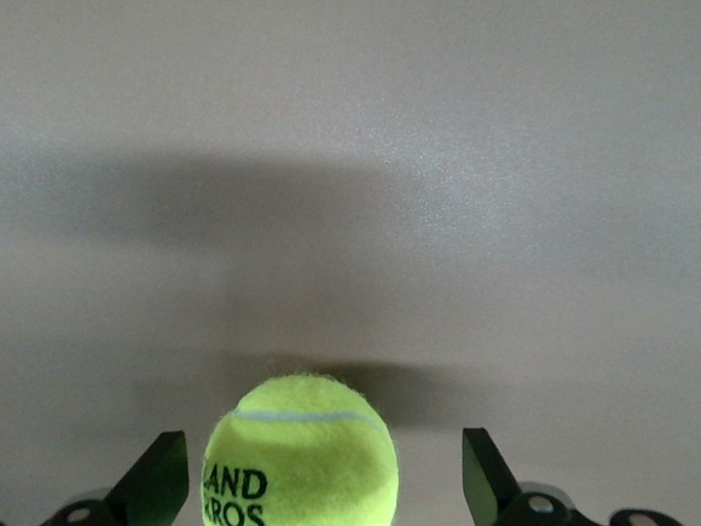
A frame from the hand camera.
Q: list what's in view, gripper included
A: tennis ball, two black gripper fingers, plain grey surface
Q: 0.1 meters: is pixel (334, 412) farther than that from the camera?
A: Yes.
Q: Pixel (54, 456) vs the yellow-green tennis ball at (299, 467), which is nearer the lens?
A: The yellow-green tennis ball at (299, 467).
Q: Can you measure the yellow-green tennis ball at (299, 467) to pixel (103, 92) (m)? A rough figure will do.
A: 0.14 meters.
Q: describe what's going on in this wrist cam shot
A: A bright yellow-green tennis ball with black lettering sits at the bottom of the frame, between two black gripper fingers. Behind it is a plain grey surface with soft dark shadows and a faint shiny patch. The fingers are open and not touching the ball.
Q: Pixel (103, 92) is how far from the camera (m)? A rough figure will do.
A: 0.17 meters.
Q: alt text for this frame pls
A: Tennis ball between black gripper fingers
